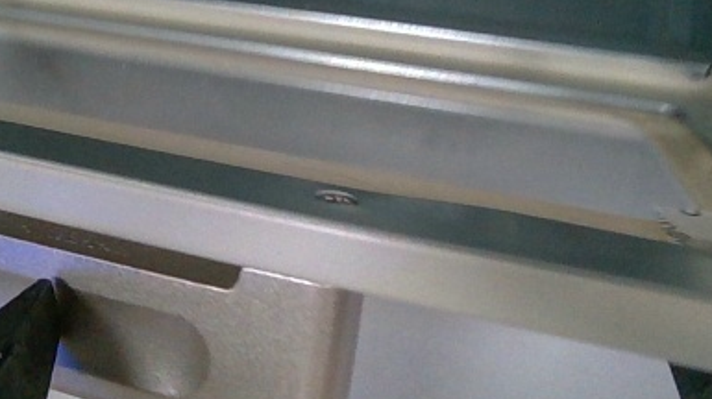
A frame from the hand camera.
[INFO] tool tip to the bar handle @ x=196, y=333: 2.1 cm.
